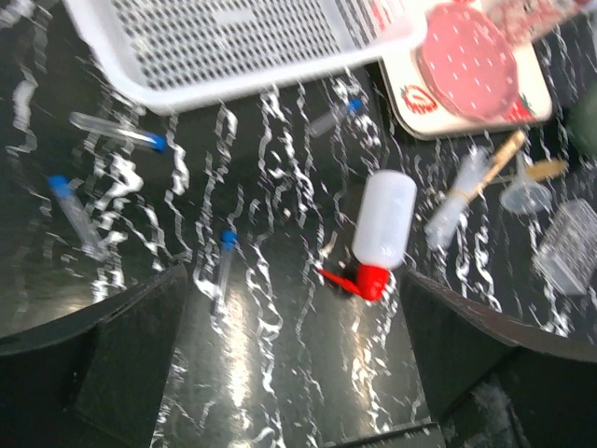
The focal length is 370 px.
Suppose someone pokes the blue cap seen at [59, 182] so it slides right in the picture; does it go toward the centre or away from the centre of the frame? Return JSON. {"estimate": "toward the centre"}
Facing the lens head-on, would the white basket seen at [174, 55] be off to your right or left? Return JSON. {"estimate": "right"}
